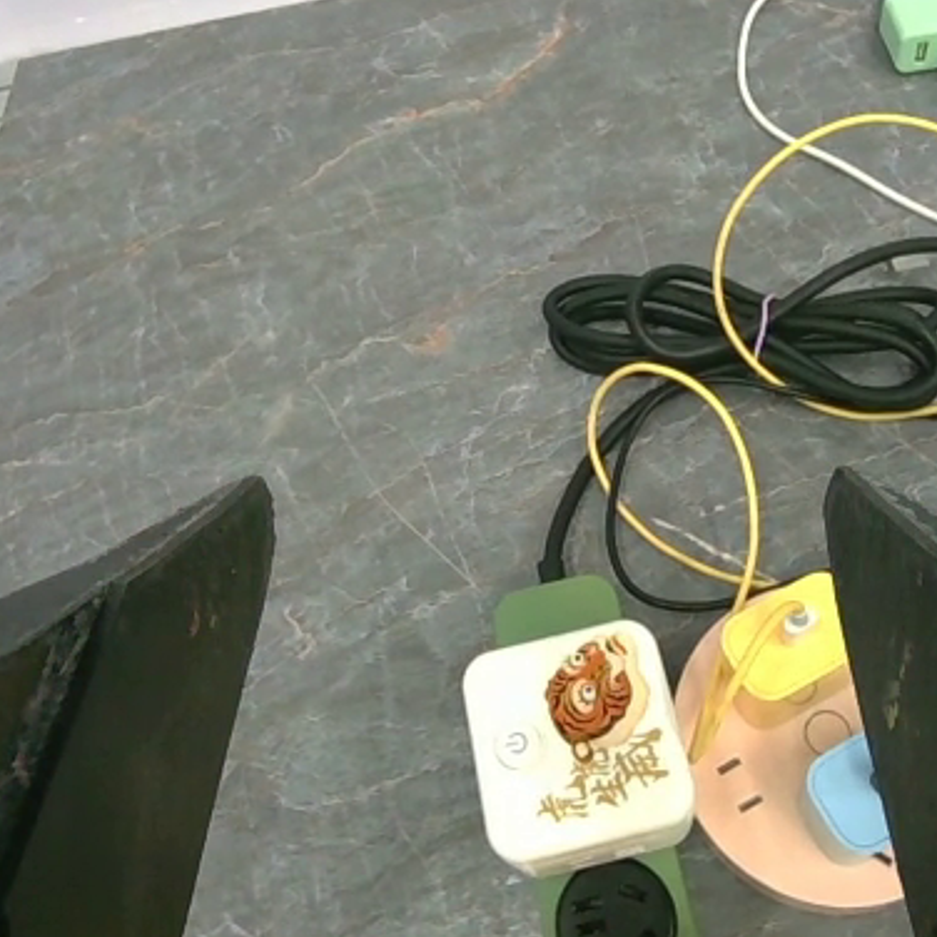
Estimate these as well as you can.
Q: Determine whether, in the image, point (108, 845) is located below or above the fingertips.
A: Below.
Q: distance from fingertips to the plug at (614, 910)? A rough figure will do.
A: About 20 centimetres.
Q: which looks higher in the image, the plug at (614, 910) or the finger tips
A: The finger tips.
